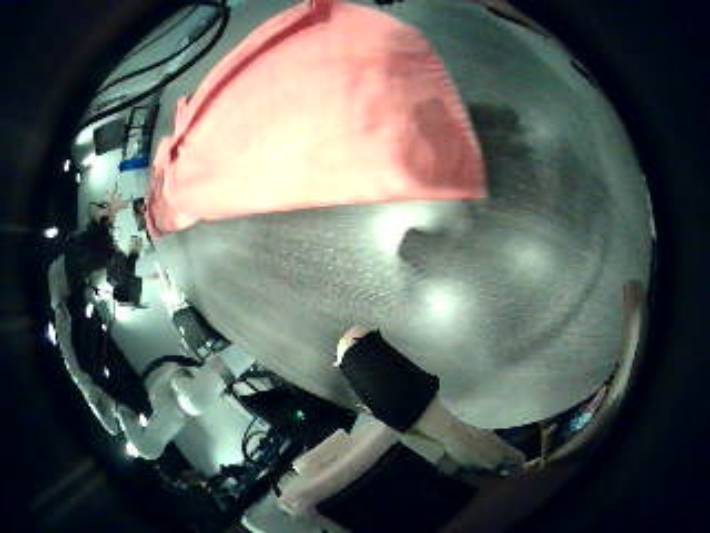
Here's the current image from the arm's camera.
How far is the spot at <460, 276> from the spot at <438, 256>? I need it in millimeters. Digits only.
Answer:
22
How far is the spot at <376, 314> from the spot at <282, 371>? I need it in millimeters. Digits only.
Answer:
263
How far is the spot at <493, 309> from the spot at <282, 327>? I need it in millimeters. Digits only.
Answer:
234
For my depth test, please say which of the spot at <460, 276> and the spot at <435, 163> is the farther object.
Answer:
spot at <460, 276>
